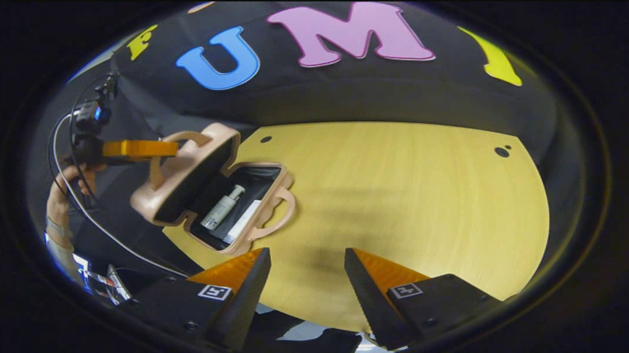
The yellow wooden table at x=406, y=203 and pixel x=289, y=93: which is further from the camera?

Pixel x=289, y=93, it's more distant.

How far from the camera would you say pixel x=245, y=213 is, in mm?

It's about 447 mm away.

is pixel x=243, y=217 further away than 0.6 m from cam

no

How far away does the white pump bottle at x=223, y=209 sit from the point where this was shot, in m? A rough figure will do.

0.45 m.

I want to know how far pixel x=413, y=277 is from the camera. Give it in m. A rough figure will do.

Somewhere near 0.08 m.

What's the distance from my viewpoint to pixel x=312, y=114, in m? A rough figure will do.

About 0.63 m from the camera.

